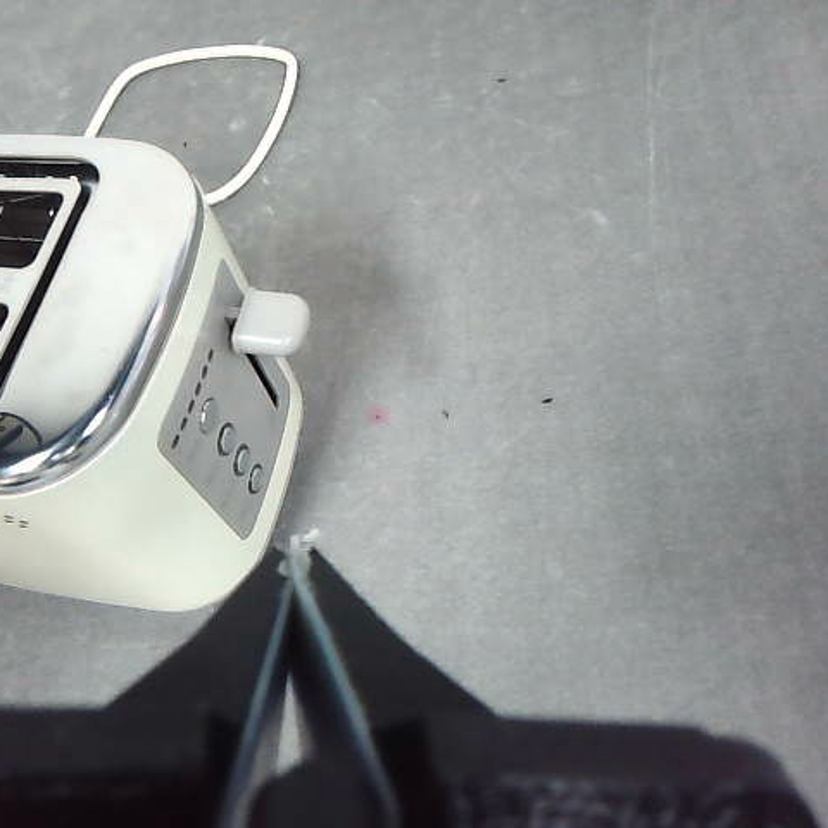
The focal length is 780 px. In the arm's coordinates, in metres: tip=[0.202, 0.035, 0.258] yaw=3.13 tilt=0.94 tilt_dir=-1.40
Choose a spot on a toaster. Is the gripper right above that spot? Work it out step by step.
Toaster: at (19, 378)
Spot straight below the gripper: (441, 761)
Gap right in the image ≈ -0.114 m
Gap up in the image ≈ 0.097 m
Image right, in the arm's axes = (cos(yaw), sin(yaw)) = (cos(3.13), sin(3.13)) = (-1.000, 0.012)
Image up, in the arm's axes = (-sin(yaw), cos(yaw)) = (-0.012, -1.000)
Move = gap right × image right + gap up × image up = -0.114 × (-1.000, 0.012) + 0.097 × (-0.012, -1.000) = (0.113, -0.098) m
Target = tip + move = (0.202, 0.035) + (0.113, -0.098) = (0.315, -0.063) m
Length of the move = √(0.113² + (-0.098)²) = 0.150 m
Lined up (within 0.02 m)? 0.150 ≥ 0.02, so no
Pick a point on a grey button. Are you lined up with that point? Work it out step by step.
Grey button: at (207, 418)
Spot straight below the gripper: (441, 761)
Gap right in the image ≈ -0.068 m
Gap up in the image ≈ 0.106 m
Image right, in the arm's axes = (cos(yaw), sin(yaw)) = (cos(3.13), sin(3.13)) = (-1.000, 0.012)
Image up, in the arm's axes = (-sin(yaw), cos(yaw)) = (-0.012, -1.000)
Move = gap right × image right + gap up × image up = -0.068 × (-1.000, 0.012) + 0.106 × (-0.012, -1.000) = (0.067, -0.107) m
Target = tip + move = (0.202, 0.035) + (0.067, -0.107) = (0.269, -0.072) m
Length of the move = √(0.067² + (-0.107)²) = 0.126 m
Lined up (within 0.02 m)? 0.126 ≥ 0.02, so no
